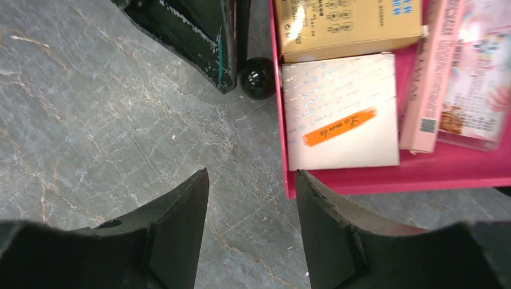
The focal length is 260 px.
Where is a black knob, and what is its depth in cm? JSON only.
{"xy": [256, 72], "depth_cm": 18.7}
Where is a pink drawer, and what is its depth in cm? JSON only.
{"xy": [458, 168], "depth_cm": 19.2}
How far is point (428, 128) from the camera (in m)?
0.172
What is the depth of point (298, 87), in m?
0.199
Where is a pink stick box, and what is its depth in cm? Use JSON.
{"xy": [435, 51], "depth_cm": 16.8}
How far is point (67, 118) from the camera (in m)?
0.242
